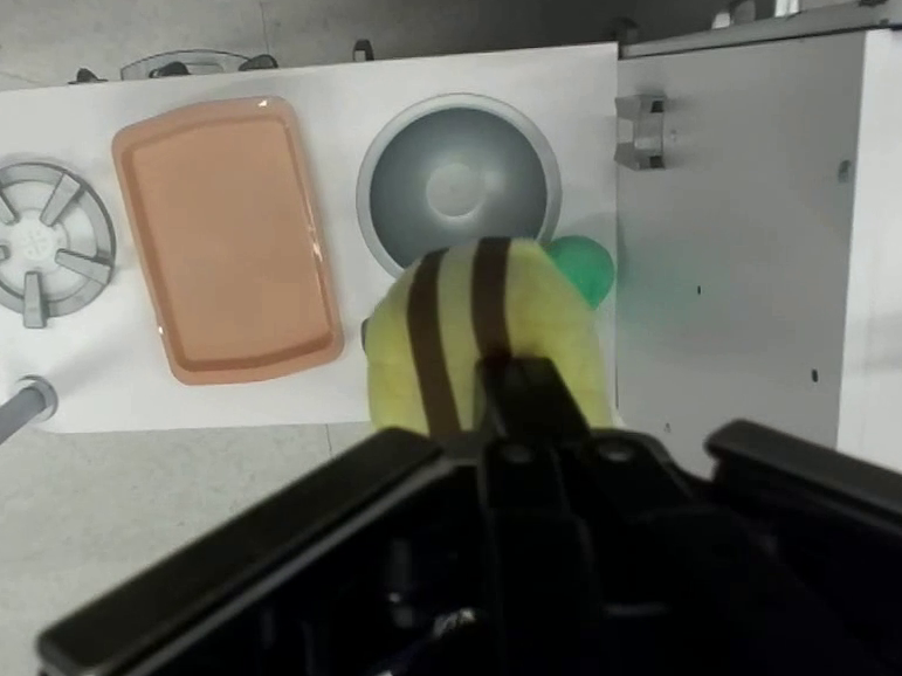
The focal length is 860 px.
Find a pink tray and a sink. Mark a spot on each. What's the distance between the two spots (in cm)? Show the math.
Pink tray: pixel (229, 248), depth ≈ 70.5 cm
Sink: pixel (449, 143), depth ≈ 69.5 cm
Offset in the image plane ≈ 19.9 cm
Depth offset = 70.5 - 69.5 = 1.0 cm
Straight-line distance = √(offset in the image plane² + depth offset²) = √(19.9² + 1.0²) = 19.9 cm
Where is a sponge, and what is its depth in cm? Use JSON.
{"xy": [467, 318], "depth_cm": 17.6}
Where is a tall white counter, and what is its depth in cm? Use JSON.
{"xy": [738, 248], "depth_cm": 41.9}
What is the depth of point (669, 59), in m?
0.528
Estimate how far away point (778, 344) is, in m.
0.377
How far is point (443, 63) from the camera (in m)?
0.674
